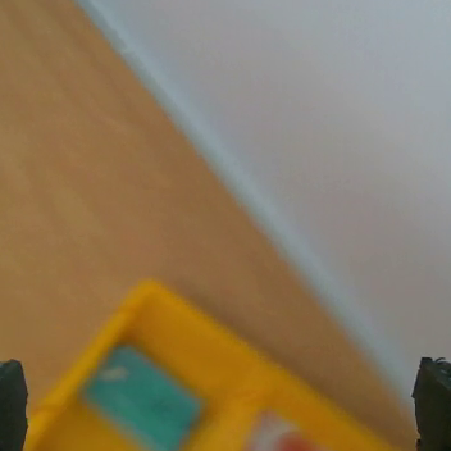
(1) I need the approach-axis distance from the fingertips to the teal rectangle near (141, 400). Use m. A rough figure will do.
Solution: Around 0.23 metres.
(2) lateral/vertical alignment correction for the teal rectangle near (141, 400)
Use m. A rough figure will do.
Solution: Left: 0.06 metres and down: 0.24 metres.
